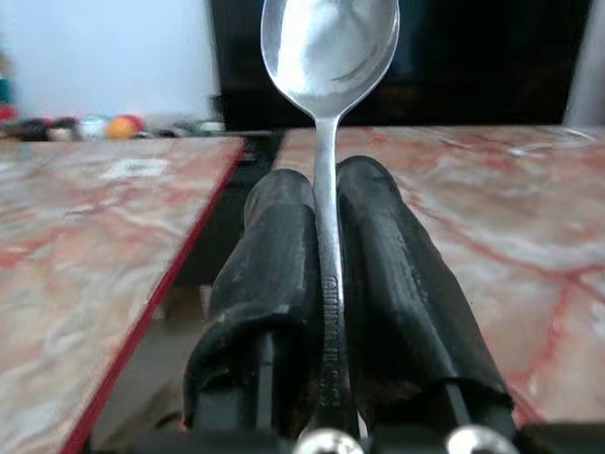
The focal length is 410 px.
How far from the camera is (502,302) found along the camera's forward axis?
0.330 meters

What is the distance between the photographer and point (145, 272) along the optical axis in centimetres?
40.6

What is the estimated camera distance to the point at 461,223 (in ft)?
1.491

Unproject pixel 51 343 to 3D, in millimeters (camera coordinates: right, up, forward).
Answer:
(-194, -89, 319)

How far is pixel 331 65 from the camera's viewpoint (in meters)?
0.117

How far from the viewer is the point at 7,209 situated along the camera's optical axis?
557 millimetres

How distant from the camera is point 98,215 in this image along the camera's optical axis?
0.529 m

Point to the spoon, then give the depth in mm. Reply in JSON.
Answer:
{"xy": [328, 42], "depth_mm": 117}

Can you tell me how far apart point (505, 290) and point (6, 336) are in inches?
16.04

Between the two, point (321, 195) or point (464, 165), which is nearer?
point (321, 195)

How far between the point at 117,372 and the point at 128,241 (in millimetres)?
194

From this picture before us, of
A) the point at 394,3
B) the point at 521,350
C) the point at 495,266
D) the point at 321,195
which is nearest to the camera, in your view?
the point at 321,195

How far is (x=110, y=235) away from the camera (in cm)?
47.9

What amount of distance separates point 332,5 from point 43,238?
0.482m

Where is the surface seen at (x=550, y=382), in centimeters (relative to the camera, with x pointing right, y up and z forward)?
(15.8, -9.9, 25.9)

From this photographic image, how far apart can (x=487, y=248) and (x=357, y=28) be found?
1.126 ft

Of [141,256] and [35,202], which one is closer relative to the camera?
[141,256]

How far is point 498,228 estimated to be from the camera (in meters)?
0.443
